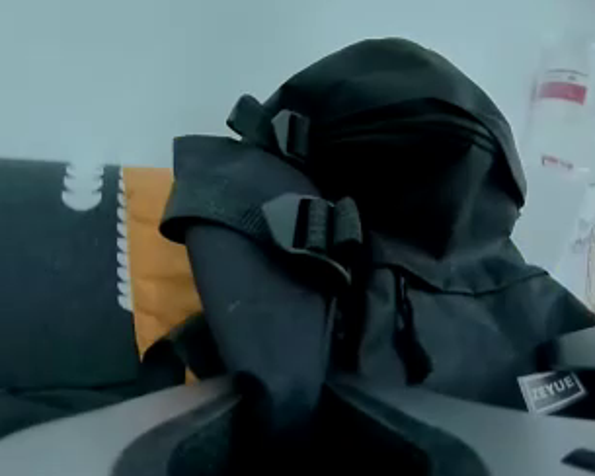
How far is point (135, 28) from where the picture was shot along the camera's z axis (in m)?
0.291

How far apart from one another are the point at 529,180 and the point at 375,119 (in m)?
0.948

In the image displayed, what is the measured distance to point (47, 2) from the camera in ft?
0.734

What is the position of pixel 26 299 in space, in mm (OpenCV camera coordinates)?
(-328, 78, 277)

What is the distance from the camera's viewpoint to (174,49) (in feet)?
1.068

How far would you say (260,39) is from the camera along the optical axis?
1.221 feet

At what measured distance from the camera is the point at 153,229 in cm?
28.1

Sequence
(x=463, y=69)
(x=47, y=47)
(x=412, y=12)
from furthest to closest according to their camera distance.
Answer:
(x=463, y=69) > (x=412, y=12) > (x=47, y=47)

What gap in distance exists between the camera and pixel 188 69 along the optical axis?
0.345 m

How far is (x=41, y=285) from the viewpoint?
28.5 cm

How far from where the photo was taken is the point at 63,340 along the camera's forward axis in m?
0.310

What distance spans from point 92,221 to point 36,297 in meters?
0.121

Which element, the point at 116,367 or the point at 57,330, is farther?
the point at 116,367

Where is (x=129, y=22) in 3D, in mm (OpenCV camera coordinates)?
(-209, -269, 284)

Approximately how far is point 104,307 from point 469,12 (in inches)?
36.54

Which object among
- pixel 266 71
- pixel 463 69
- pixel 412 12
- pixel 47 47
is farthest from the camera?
pixel 463 69

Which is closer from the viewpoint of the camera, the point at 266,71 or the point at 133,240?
the point at 133,240

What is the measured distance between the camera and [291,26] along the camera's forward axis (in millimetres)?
384

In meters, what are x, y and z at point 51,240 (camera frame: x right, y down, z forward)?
(-0.288, 0.006, 0.285)

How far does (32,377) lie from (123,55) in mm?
446

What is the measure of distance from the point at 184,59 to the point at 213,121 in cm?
9.5

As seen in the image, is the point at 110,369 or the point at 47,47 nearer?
the point at 47,47

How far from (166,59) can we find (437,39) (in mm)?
547
